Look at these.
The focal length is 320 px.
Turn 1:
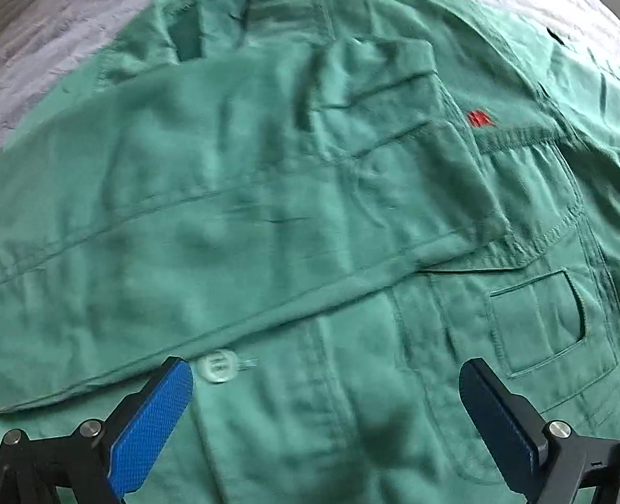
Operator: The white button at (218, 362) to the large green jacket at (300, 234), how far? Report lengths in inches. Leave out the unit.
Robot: 2.7
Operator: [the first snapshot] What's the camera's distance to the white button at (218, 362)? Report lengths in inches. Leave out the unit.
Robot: 5.1
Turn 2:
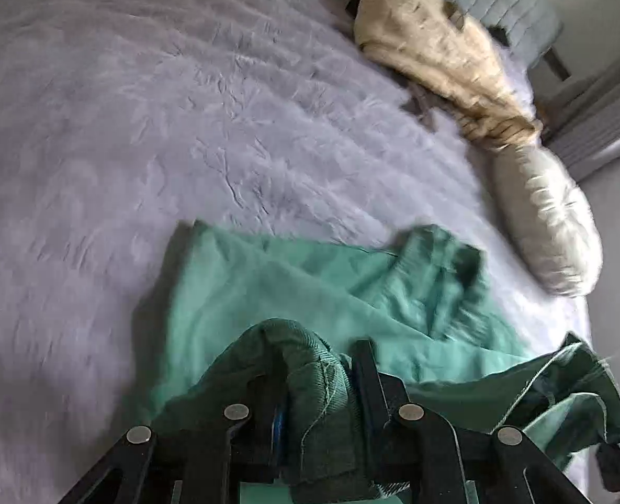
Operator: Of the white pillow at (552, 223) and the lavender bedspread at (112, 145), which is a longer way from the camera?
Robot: white pillow
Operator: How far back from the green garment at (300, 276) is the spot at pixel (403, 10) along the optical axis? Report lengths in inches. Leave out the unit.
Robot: 8.0
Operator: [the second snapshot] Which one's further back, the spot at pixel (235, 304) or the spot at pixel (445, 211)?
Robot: spot at pixel (445, 211)
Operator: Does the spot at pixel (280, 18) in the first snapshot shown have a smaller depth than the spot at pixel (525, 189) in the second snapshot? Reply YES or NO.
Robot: YES
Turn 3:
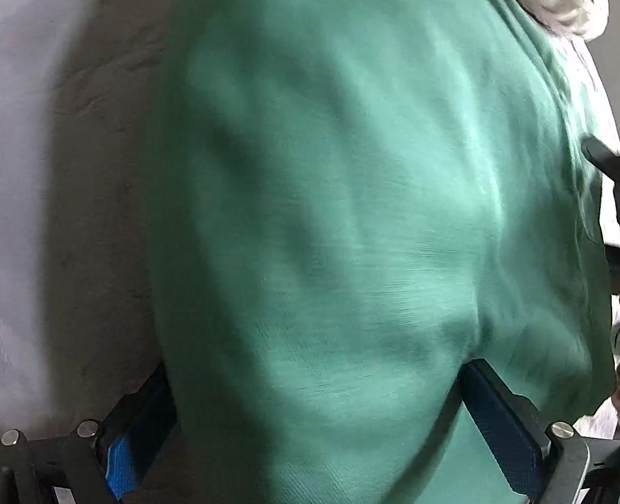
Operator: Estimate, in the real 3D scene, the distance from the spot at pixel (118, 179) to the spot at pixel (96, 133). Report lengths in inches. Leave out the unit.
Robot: 0.8
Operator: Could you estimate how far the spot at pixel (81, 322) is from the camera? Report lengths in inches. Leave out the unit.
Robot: 3.0
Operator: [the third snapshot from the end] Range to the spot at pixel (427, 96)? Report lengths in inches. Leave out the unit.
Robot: 6.3
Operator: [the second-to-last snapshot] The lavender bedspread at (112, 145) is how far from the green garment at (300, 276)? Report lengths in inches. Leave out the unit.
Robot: 8.4
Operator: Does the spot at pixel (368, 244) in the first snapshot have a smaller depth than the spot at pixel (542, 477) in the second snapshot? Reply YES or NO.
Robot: NO
